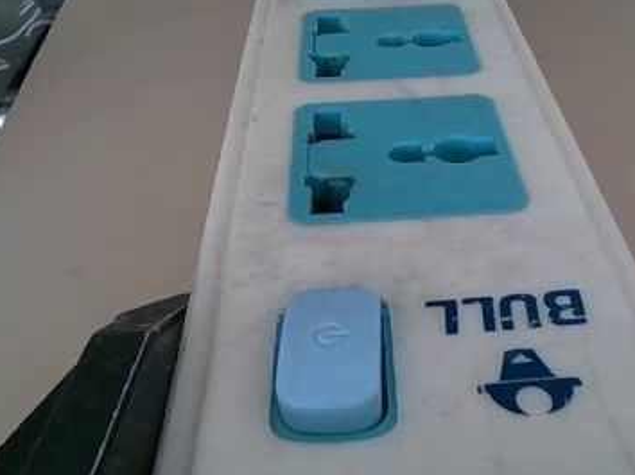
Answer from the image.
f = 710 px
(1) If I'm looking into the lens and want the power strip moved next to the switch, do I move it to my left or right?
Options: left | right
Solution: right
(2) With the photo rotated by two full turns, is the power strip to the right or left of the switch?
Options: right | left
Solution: right
